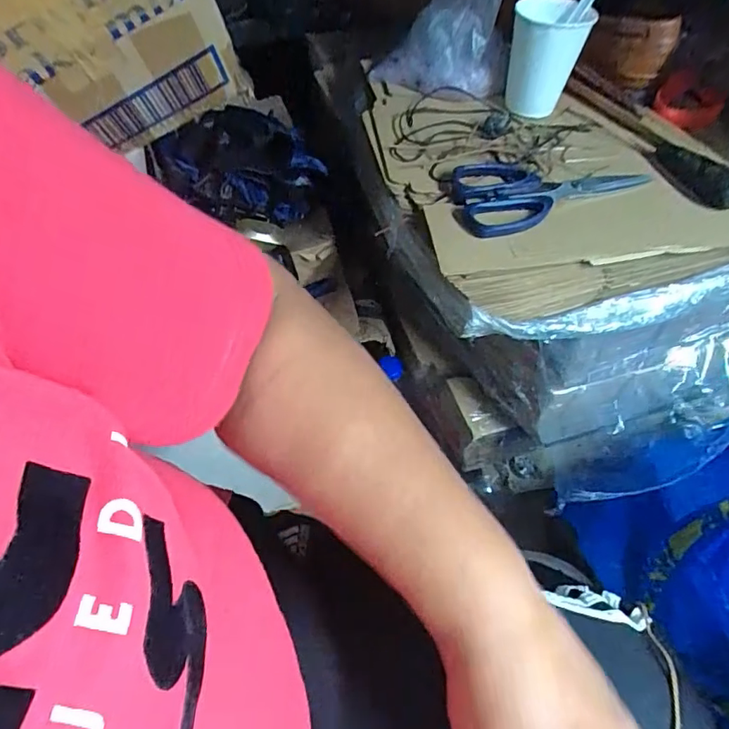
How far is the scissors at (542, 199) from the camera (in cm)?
45.8
